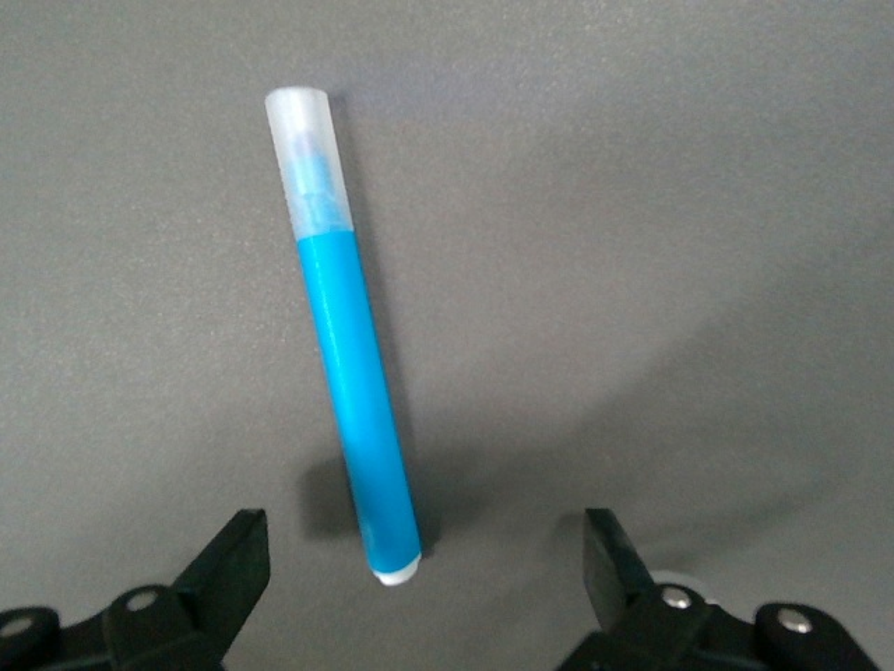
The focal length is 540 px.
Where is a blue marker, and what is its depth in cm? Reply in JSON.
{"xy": [299, 115], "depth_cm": 13.0}
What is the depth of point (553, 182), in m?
0.138
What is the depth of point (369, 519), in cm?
14.4
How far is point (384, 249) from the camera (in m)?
0.144
